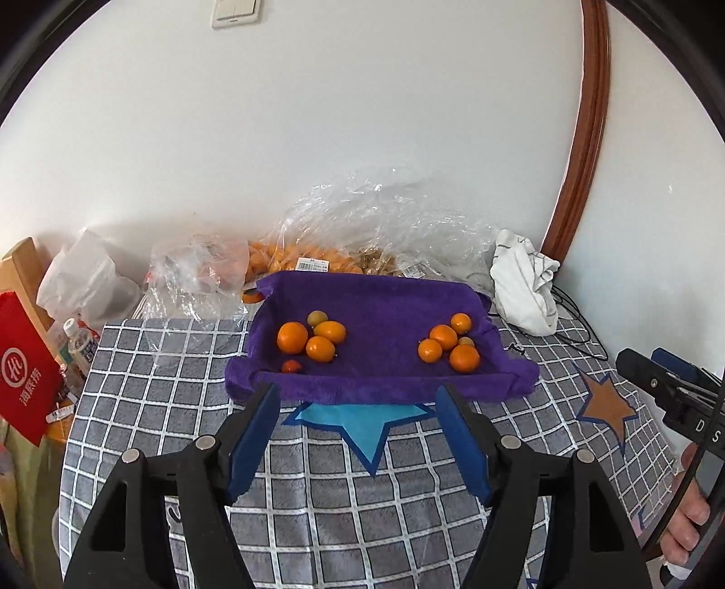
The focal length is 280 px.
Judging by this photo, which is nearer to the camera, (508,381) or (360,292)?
(508,381)

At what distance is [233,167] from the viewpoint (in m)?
0.425

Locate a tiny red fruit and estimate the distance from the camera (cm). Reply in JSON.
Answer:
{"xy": [292, 366], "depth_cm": 31.3}

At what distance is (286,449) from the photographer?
10.16 inches

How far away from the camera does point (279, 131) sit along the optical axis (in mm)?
400

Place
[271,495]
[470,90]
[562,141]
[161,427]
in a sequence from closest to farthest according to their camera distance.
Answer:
[271,495] < [161,427] < [470,90] < [562,141]

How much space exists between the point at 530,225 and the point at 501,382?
508mm

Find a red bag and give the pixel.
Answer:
[25, 380]

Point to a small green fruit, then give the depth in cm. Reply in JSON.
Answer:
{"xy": [316, 318], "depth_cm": 37.9}

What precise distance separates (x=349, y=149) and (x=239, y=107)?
0.221 meters

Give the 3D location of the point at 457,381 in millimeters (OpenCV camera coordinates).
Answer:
(118, 80, 310)

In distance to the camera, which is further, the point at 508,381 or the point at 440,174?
the point at 440,174

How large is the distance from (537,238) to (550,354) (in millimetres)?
397

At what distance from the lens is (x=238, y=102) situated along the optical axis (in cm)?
34.7

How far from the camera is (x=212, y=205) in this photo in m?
0.462

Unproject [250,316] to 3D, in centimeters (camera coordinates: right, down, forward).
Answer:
(-16.3, 0.2, 40.3)

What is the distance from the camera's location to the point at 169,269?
1.184 feet

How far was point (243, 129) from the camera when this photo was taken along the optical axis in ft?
1.254

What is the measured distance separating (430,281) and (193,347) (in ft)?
1.270

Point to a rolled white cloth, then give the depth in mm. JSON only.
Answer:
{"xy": [525, 281], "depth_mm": 435}

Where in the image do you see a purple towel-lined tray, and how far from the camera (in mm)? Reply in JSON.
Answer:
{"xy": [385, 298], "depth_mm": 457}

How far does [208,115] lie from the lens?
0.347 m
